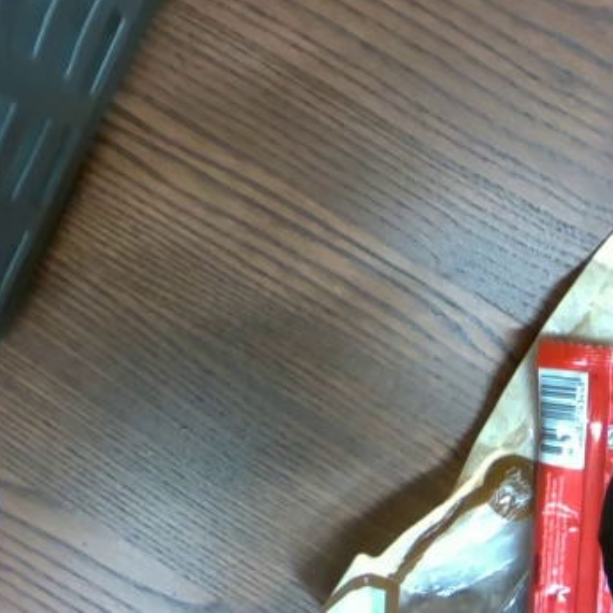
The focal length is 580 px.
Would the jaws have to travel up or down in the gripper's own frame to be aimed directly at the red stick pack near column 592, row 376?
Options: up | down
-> down
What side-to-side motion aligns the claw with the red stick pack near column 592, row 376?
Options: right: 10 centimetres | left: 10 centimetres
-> right: 10 centimetres
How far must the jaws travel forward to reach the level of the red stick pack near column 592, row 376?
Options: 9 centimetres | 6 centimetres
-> 9 centimetres
